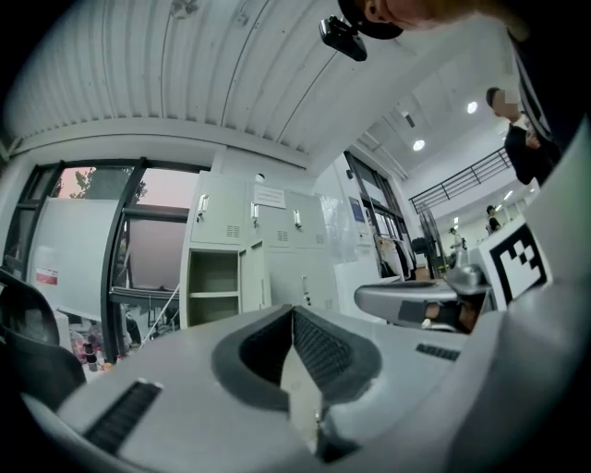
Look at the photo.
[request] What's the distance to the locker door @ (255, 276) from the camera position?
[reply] It's about 1.7 feet away.
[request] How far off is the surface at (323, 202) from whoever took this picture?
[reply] Looks like 4.0 feet.
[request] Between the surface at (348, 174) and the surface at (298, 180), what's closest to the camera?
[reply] The surface at (298, 180) is closer to the camera.
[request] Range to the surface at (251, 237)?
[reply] 2.4 feet.
